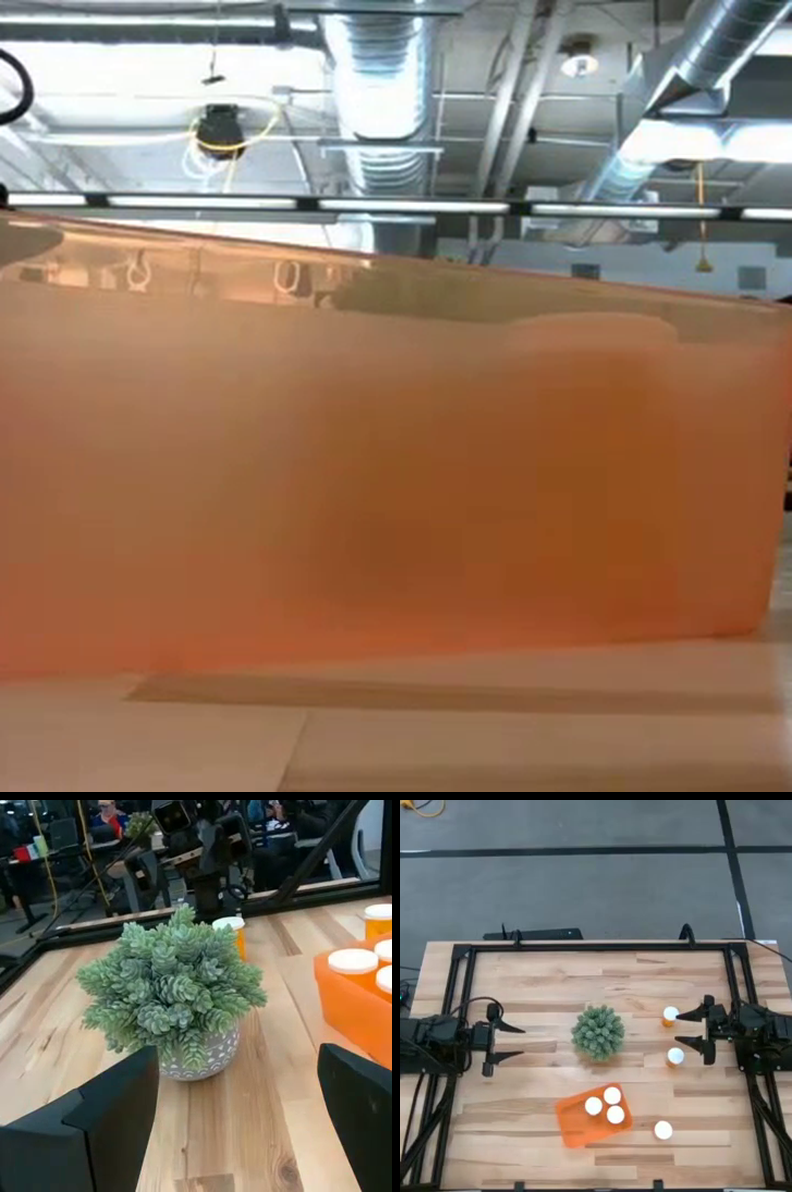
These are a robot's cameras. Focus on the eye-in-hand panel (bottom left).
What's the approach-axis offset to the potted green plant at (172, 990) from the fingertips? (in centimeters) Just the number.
14.7
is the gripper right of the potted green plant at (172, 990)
yes
